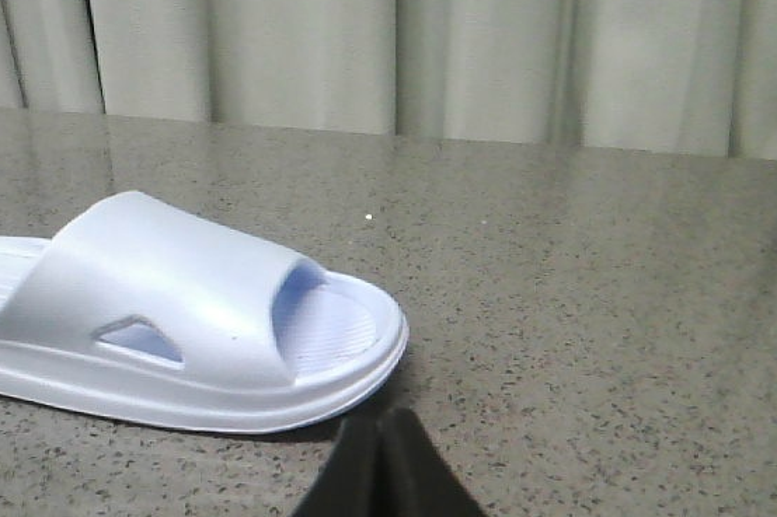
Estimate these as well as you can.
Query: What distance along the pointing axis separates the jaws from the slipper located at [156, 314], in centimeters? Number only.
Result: 11.5
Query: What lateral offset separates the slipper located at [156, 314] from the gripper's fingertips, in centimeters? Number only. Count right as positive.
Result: -7.5
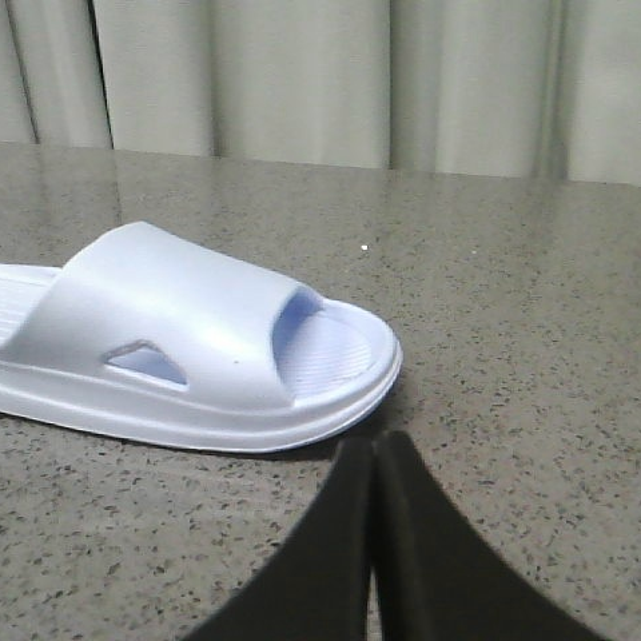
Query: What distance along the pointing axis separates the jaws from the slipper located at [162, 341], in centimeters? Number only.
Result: 11.5
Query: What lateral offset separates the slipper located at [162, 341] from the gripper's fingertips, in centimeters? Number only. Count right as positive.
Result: -7.5
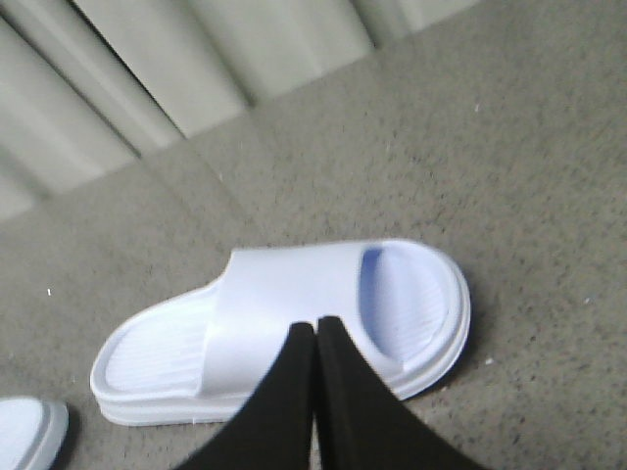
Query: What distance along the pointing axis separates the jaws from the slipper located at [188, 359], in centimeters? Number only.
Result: 13.4
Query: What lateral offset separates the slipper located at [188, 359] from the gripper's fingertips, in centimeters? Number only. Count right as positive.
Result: -7.2
